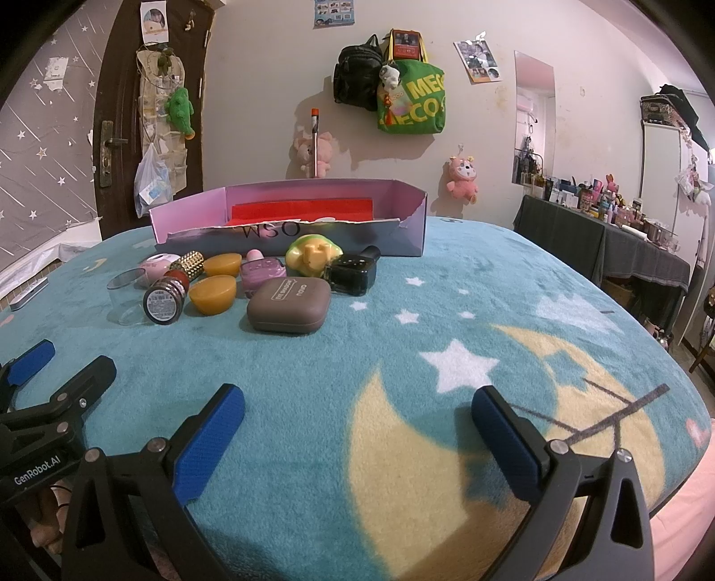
Input: Let me know the depth of the spot at pixel 243,108. [centimeters] Return JSON.
Output: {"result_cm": 107.1}
Input: Is the spot at pixel 444,115 less than 50 centimetres out from the lens? Return JSON.
Output: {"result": false}
Input: What's the 3D distance the spot at pixel 346,77 to the spot at pixel 423,325? [centimeters] Return JSON.
Output: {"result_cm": 126.7}
Input: Give me the depth of the spot at pixel 423,325. [centimeters] Return JSON.
Output: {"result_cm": 16.8}
Input: i need the depth for the spot at pixel 305,181
[centimeters] Return JSON.
Output: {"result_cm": 42.8}
Input: camera to the spot at pixel 346,77 distance pls
[centimeters] Return JSON.
Output: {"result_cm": 88.8}
